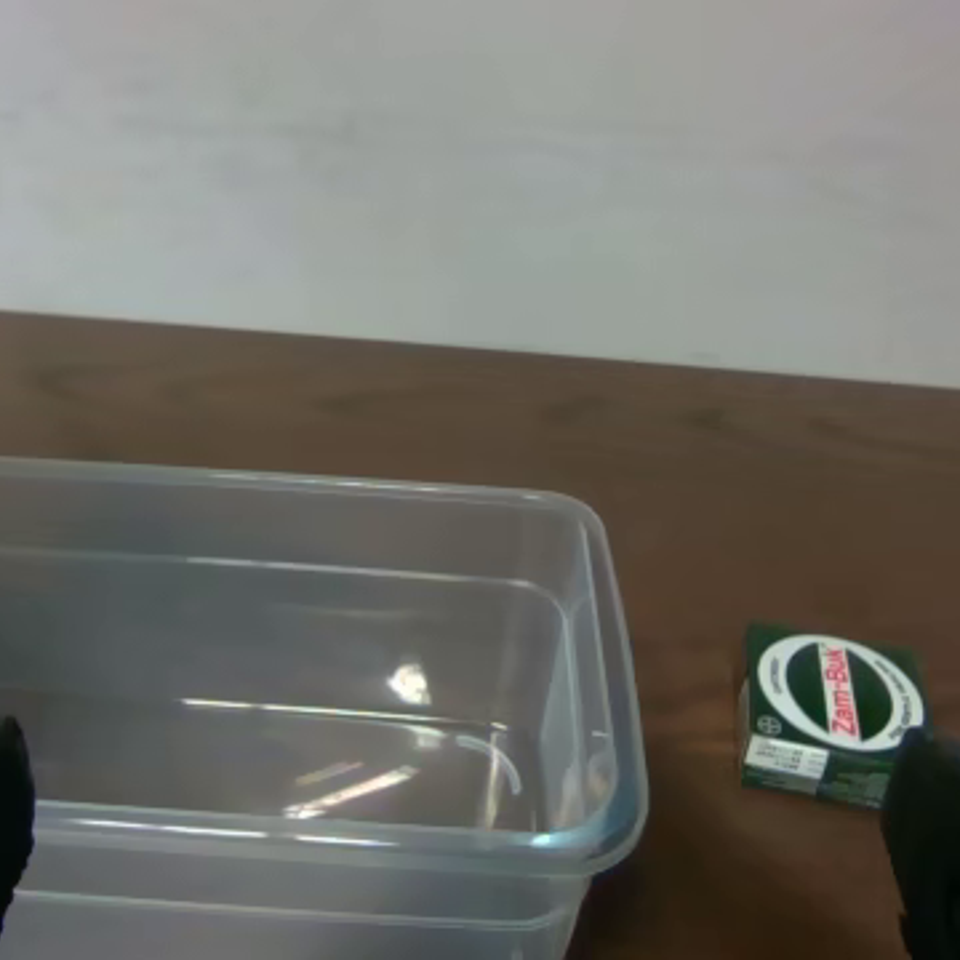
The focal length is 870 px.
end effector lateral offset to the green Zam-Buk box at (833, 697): right by 13cm
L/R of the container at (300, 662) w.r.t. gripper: left
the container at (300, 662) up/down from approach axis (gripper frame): down by 12cm
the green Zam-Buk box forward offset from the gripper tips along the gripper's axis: 17cm
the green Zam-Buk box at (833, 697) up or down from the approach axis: down
